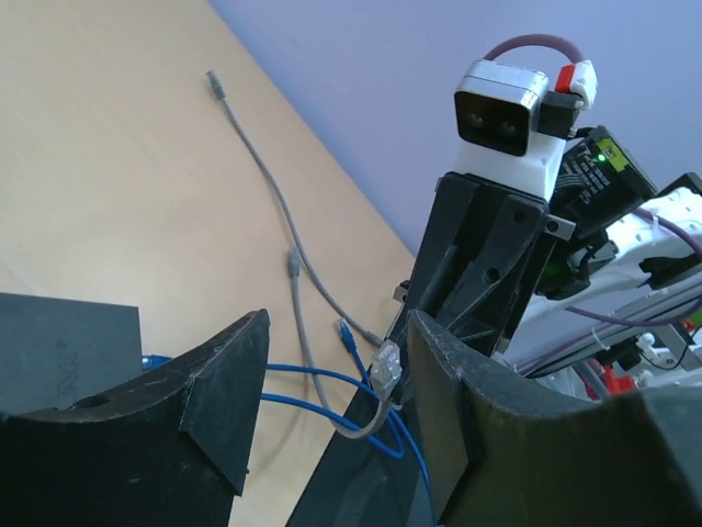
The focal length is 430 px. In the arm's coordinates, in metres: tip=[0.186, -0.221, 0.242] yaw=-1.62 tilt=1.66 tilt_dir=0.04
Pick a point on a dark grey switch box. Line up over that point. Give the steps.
Dark grey switch box: at (67, 350)
Spot straight below the gripper: (85, 495)
Gap right in the image ≈ -0.054 m
Gap up in the image ≈ 0.070 m
Image right, in the arm's axes = (cos(yaw), sin(yaw)) = (cos(-1.62), sin(-1.62)) = (-0.049, -0.999)
Image up, in the arm's axes = (-sin(yaw), cos(yaw)) = (0.999, -0.049)
Move = gap right × image right + gap up × image up = -0.054 × (-0.049, -0.999) + 0.070 × (0.999, -0.049) = (0.073, 0.051) m
New position = tip + move = (0.186, -0.221) + (0.073, 0.051) = (0.259, -0.170) m
Length of the move = √(0.073² + 0.051²) = 0.089 m
Lined up before moving (within 0.02 m)? 0.089 ≥ 0.02, so no
